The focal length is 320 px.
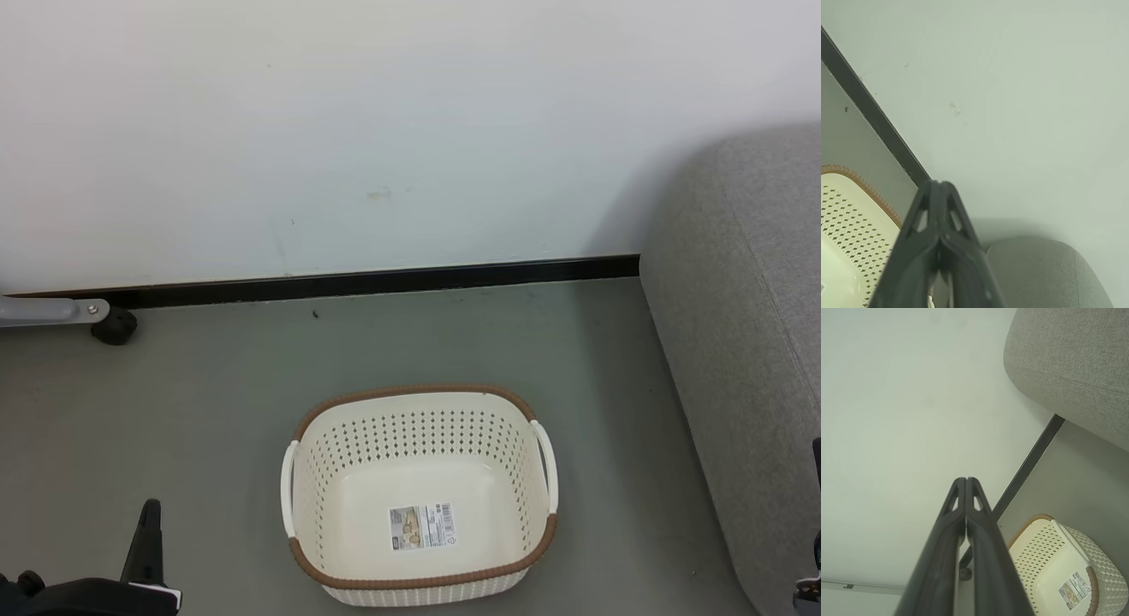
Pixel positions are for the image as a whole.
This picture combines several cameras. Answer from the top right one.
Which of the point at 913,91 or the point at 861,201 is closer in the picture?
the point at 861,201

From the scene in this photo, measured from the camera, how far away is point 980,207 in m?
0.84

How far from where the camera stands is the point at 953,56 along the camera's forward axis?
2.110 ft

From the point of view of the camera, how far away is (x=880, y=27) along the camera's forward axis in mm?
631

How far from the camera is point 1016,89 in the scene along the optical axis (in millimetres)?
661

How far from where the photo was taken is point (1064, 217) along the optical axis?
2.663 ft

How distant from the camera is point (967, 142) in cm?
74.2

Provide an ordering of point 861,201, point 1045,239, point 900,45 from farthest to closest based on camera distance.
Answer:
point 1045,239, point 900,45, point 861,201

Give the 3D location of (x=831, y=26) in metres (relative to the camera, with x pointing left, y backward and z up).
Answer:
(0.293, -0.643, 0.265)

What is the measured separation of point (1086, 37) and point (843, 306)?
63.8 centimetres

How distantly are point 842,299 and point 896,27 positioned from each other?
52.4 centimetres

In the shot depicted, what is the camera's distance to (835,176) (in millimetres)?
442

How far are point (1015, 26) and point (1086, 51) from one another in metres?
0.13

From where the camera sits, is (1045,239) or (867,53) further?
(1045,239)

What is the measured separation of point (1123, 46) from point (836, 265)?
633 millimetres

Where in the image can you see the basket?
[827,226]

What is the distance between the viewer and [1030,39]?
607 millimetres

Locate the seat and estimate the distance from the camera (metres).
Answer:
[1057, 297], 0.661 metres

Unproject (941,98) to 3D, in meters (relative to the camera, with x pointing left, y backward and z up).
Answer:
(0.070, -0.694, 0.118)
